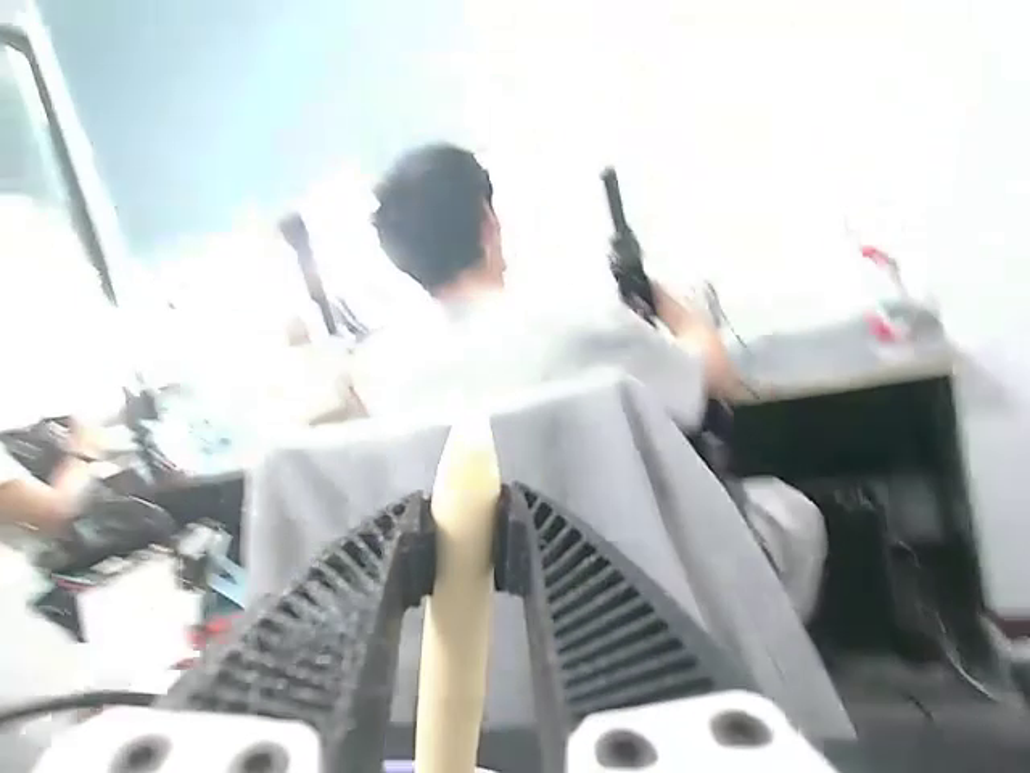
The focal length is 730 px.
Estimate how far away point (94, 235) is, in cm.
271.3
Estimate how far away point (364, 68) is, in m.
2.215
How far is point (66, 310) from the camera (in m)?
2.671
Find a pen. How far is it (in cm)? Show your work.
Pixel: (457, 644)
Edges: (434, 593), (492, 597)
Apparent size = √((492 − 434)² + (597 − 593)²) = 58 px
True size ≈ 1.1 cm
Distance = focal length × true size / apparent size = 730 × 1.1 / 58 = 13.8 cm
